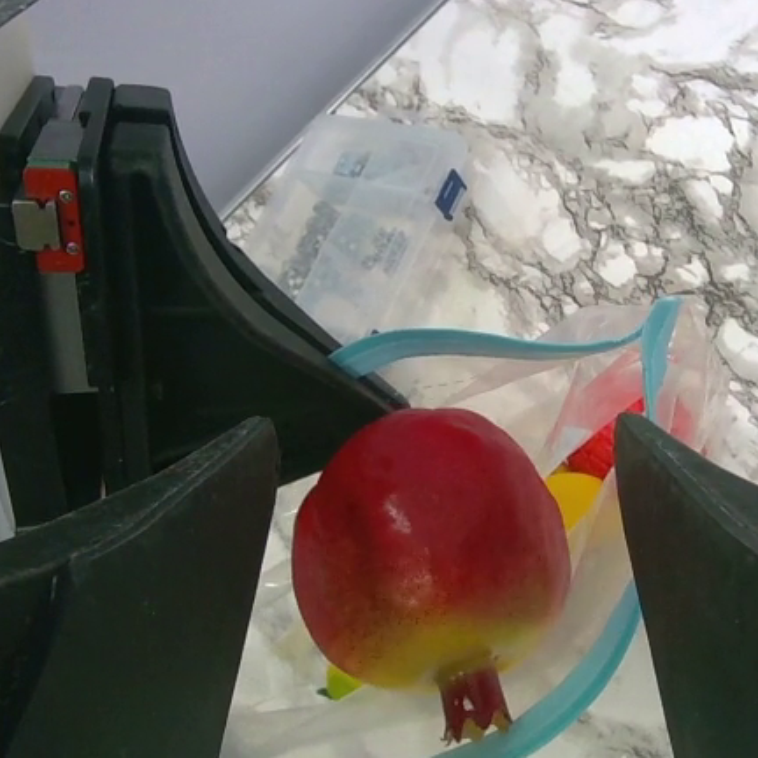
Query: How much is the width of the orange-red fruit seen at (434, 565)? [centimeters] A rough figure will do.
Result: 7 centimeters.
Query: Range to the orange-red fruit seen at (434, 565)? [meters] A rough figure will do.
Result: 0.16 meters.
